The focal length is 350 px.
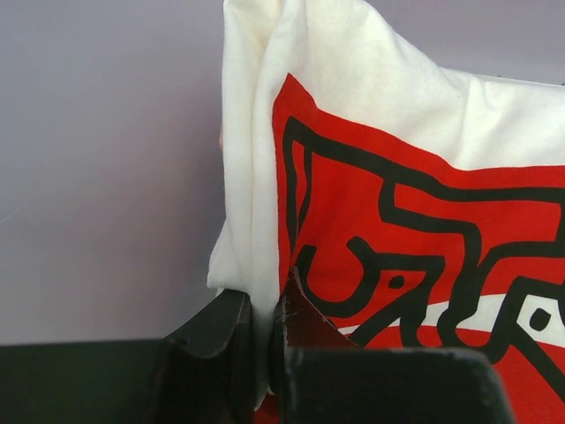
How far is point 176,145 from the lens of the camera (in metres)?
0.202

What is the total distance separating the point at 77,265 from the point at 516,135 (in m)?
0.227

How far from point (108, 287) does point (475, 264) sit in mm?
186

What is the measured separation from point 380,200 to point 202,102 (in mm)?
128

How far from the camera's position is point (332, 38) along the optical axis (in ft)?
0.485

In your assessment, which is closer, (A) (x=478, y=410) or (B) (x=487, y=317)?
(A) (x=478, y=410)

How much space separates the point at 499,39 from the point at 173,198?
244mm

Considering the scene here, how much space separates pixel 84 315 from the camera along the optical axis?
0.166 m

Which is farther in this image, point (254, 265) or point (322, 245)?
point (322, 245)

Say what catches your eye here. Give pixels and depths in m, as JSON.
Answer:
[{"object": "shirt", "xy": [352, 107], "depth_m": 0.161}]

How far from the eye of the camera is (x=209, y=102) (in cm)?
22.3

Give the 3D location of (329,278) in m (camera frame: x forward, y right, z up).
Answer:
(0.163, 0.020, -0.030)

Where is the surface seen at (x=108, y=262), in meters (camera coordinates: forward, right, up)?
(0.174, -0.092, -0.024)

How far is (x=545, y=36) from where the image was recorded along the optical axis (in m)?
0.222

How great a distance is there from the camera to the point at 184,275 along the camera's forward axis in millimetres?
222

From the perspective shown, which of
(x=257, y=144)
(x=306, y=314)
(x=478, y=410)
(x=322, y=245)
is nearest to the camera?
(x=478, y=410)

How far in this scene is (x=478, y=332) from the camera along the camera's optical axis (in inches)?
6.41

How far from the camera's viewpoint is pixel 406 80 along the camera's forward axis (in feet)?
0.527
